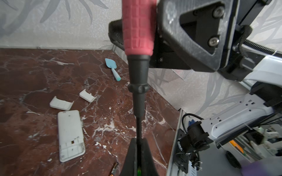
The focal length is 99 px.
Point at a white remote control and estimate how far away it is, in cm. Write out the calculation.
Position in the image: (70, 134)
Opposite edges: (70, 110), (72, 158)
Apparent span = √((72 − 70)² + (158 − 110)²) = 48 px
Real span ≈ 12.7 cm
Depth = focal length × real span ÷ apparent span = 99 × 12.7 ÷ 48 = 26.2 cm
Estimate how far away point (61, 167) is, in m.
0.233
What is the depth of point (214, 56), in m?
0.090
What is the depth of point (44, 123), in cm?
27.2
